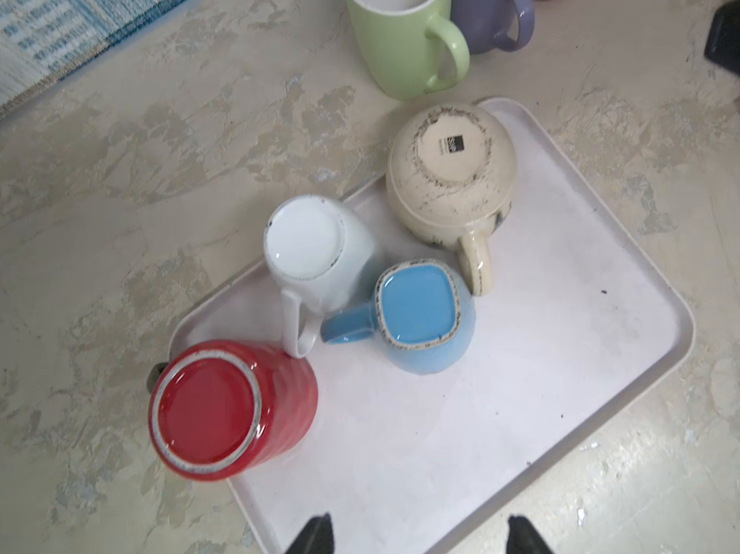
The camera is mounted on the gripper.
[INFO] Euclidean distance to the tray seen at [569, 338] from fingertips (millimeters): 245
